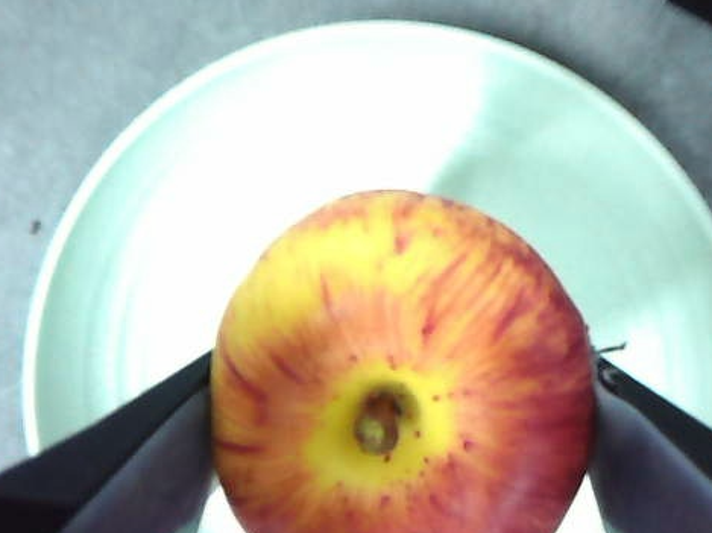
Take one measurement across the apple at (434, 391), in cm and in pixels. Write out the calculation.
Real size ~ 5.8 cm
Opposite edges: (213, 394), (591, 389)
Size in pixels = sqrt((591 - 213)**2 + (394 - 389)**2) = 378 px
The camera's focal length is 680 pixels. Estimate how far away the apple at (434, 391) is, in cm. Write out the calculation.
Depth = focal length * real size / size in pixels = 680 * 5.8 / 378 = 10.4 cm
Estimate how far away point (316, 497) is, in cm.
9.9
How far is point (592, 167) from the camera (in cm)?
19.7
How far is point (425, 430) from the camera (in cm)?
10.0
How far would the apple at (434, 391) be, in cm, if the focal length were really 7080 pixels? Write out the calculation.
Depth = focal length * real size / size in pixels = 7080 * 5.8 / 378 = 108.6 cm
